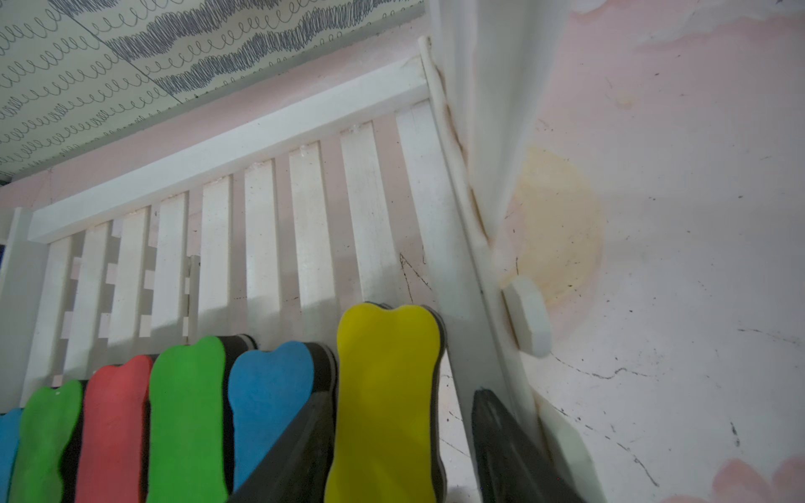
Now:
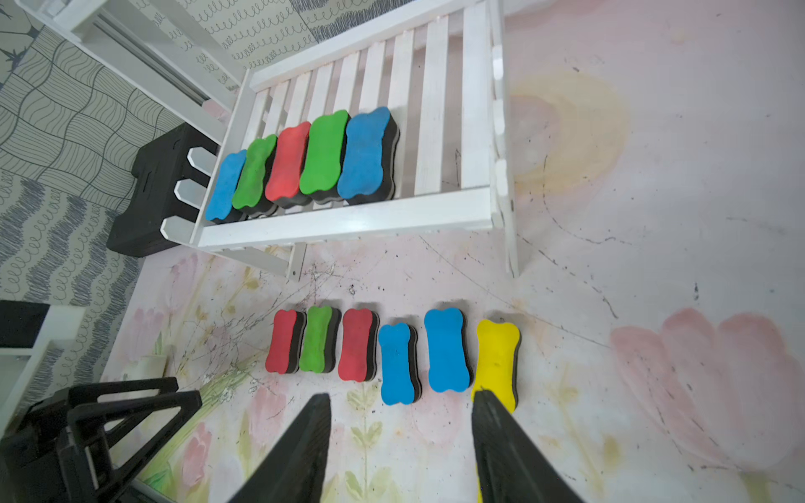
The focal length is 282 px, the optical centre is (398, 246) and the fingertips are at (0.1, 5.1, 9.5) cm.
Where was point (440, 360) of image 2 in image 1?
out of view
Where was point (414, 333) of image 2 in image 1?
out of view
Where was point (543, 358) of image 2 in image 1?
out of view
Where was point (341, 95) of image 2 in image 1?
[208, 265]
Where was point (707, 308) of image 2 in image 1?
[754, 456]
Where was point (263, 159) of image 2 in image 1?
[57, 451]
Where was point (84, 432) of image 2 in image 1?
out of view
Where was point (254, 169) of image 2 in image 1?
[38, 475]
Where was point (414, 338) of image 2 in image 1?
out of view
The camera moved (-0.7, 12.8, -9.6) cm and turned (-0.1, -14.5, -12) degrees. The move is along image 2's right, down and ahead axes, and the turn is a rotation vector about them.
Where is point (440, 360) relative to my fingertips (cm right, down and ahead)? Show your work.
Match in image 1: out of view, so can't triangulate
Estimated depth ≈ 26.7 cm
Right of the camera ≈ 4.0 cm
Down from the camera ≈ 10.1 cm
Offset = (right, down, depth) − fingertips = (4.0, 10.1, 26.7) − (0.1, 5.1, 9.5) = (3.9, 5.0, 17.2) cm
Would closing now pinch that exact spot? no
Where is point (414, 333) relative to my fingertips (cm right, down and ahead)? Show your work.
Match in image 1: out of view, so can't triangulate
Estimated depth ≈ 29.5 cm
Right of the camera ≈ 1.7 cm
Down from the camera ≈ 8.6 cm
Offset = (right, down, depth) − fingertips = (1.7, 8.6, 29.5) − (0.1, 5.1, 9.5) = (1.6, 3.5, 20.0) cm
Would closing now pinch that exact spot? no
